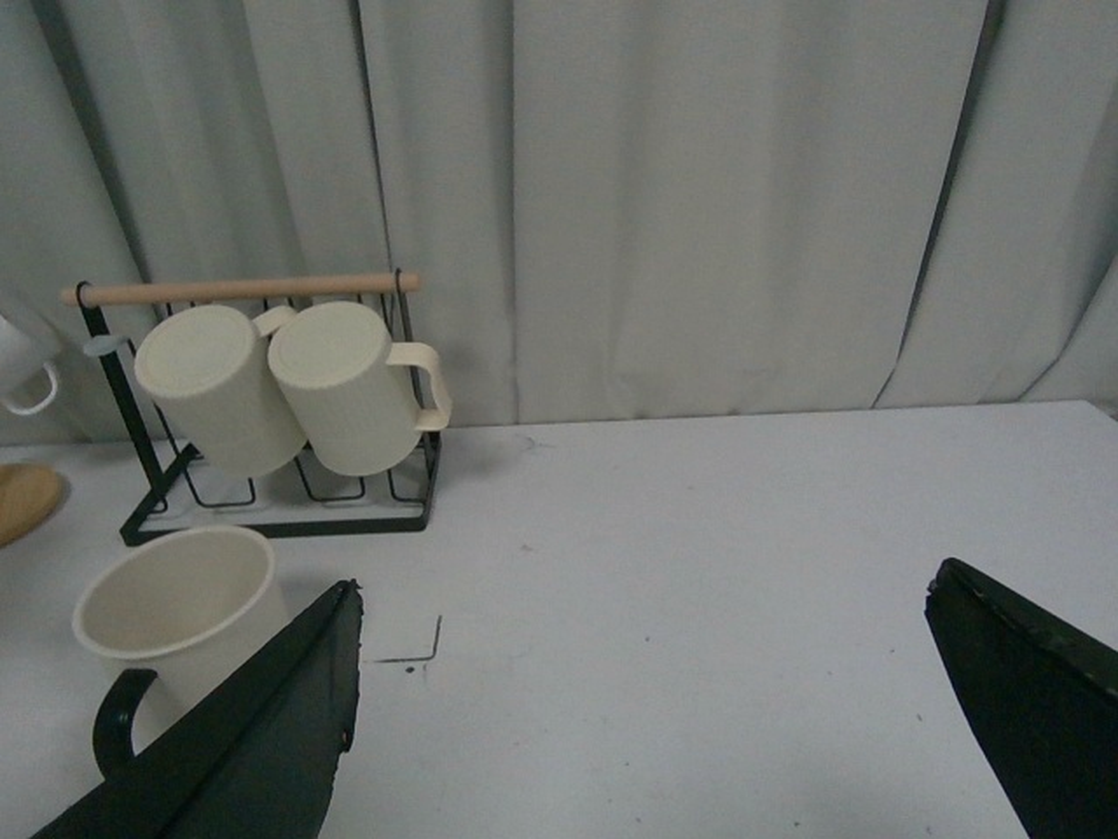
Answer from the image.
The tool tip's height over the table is 25.9 cm.
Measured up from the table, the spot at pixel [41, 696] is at 0.0 cm.
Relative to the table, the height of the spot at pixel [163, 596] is 5.8 cm.
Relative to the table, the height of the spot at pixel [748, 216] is 19.3 cm.
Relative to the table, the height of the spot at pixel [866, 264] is 15.3 cm.
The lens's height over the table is 33.0 cm.
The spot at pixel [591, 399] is 2.8 cm above the table.
